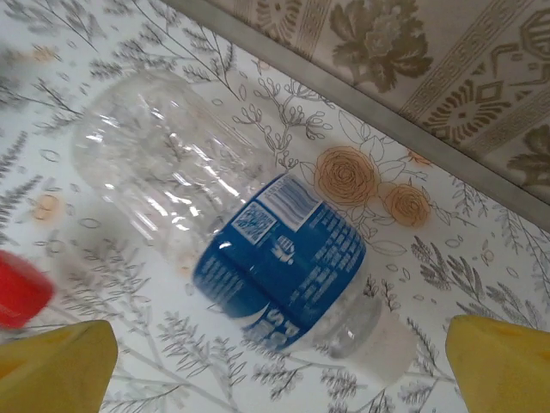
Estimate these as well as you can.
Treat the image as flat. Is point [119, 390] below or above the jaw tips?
Below.
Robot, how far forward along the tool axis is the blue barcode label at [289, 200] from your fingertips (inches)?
2 in.
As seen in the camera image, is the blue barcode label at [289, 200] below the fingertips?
No.
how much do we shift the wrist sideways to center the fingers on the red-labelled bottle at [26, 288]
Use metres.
Left 0.10 m.
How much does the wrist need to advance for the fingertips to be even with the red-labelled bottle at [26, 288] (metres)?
0.03 m.
